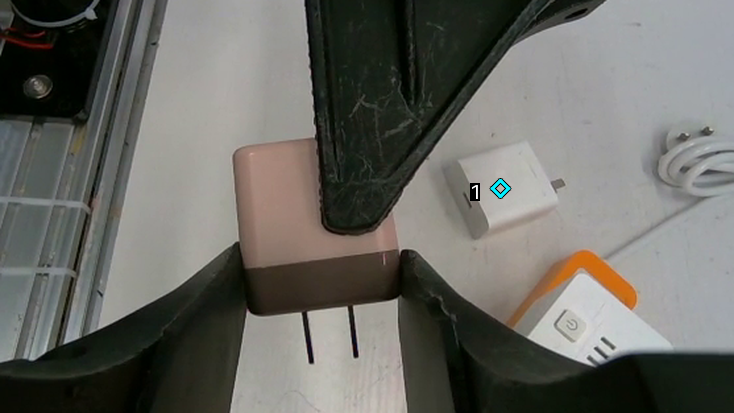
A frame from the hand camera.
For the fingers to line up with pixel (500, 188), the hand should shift 109 mm to the right.
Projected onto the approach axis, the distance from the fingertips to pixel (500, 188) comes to 147 mm.
